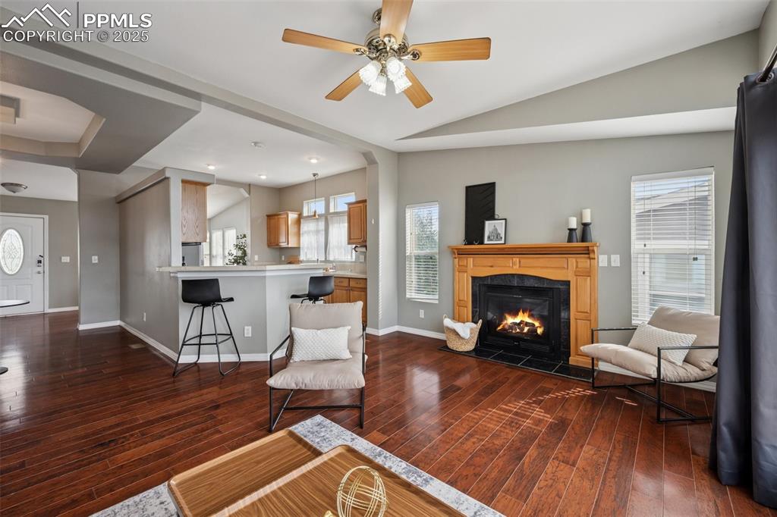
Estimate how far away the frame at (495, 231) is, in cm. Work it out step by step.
Edges: (495, 218), (495, 244)
Physical size ≈ 32.3 cm
Size in the image = 244 - 218 = 26 px
Focal length ≈ 320 px
Distance = focal length · physical size / size in the image = 320 · 32.3 / 26 = 397.5 cm
